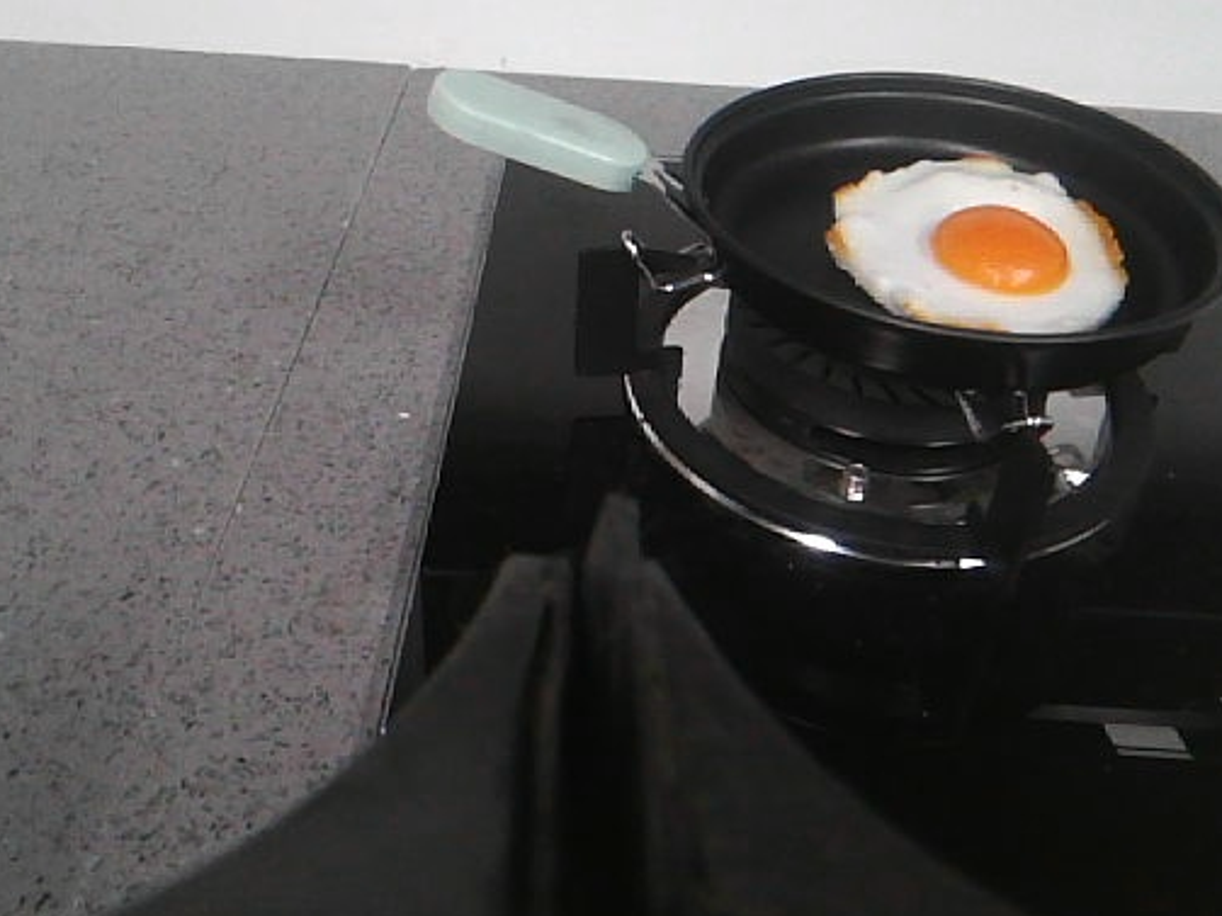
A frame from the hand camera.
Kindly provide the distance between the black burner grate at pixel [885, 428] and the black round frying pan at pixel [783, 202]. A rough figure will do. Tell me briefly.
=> Best guess: 4 inches.
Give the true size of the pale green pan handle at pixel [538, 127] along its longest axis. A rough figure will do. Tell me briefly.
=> 3 inches or so.
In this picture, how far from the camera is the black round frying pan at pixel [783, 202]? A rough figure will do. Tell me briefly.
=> About 16 inches.
